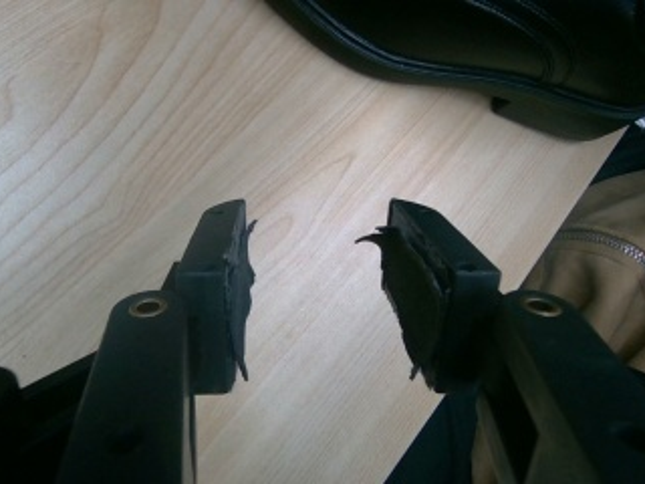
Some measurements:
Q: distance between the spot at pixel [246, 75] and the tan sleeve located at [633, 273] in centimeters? 27.2 centimeters
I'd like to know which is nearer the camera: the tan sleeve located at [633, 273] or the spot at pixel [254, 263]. The spot at pixel [254, 263] is closest.
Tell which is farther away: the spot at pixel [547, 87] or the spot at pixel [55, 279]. The more distant is the spot at pixel [547, 87].
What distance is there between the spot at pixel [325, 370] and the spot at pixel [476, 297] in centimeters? Looks like 15.1 centimeters.
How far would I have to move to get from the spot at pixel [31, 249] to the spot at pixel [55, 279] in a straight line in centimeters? Around 1.6 centimeters.
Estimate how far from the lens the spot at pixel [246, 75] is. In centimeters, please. I'd say 21.9 centimeters.
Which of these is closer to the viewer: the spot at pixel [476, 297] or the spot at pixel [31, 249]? The spot at pixel [476, 297] is nearer the lens.
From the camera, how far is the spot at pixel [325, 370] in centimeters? Around 21.9 centimeters.
